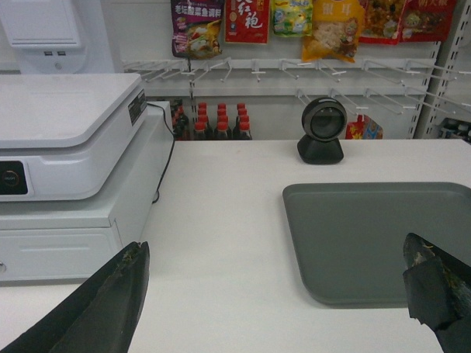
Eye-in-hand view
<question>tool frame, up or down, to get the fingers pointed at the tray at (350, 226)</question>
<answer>Go down.</answer>
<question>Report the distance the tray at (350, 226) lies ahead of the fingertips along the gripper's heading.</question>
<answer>30.7cm more.</answer>
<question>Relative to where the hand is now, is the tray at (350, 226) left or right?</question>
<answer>It's right for the tray at (350, 226).</answer>
